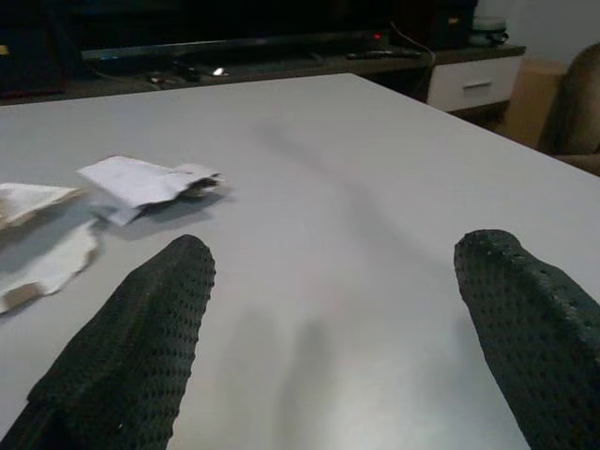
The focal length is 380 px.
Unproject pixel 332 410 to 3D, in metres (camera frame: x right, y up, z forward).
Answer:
(0.012, -0.078, 0.162)

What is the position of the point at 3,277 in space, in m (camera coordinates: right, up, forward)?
(-0.178, -0.031, 0.225)

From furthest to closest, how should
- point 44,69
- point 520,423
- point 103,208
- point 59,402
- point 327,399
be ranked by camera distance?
point 44,69 → point 103,208 → point 327,399 → point 520,423 → point 59,402

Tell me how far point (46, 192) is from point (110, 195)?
0.134 ft

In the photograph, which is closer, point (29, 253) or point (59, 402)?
point (59, 402)

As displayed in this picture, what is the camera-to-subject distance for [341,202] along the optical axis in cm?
30.8

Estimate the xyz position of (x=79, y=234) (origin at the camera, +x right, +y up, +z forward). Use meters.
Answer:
(-0.157, -0.007, 0.266)

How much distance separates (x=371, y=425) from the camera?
15.6 cm

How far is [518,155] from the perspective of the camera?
397 millimetres

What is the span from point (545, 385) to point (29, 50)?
45.75 inches

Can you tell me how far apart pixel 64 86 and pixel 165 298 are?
44.83 inches

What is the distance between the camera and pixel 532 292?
0.070 m

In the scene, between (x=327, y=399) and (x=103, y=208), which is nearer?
(x=327, y=399)

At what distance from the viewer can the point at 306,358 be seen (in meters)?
0.183

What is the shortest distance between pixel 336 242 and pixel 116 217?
6.47 inches

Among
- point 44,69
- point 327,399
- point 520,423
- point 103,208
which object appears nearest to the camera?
point 520,423

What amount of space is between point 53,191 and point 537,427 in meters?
0.304

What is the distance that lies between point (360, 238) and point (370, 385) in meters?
0.113

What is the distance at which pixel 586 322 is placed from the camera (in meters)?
0.060

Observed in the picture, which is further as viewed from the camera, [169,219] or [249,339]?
[169,219]

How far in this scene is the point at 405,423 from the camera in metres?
0.156

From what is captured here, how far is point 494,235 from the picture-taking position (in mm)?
87

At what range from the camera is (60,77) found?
37.54 inches
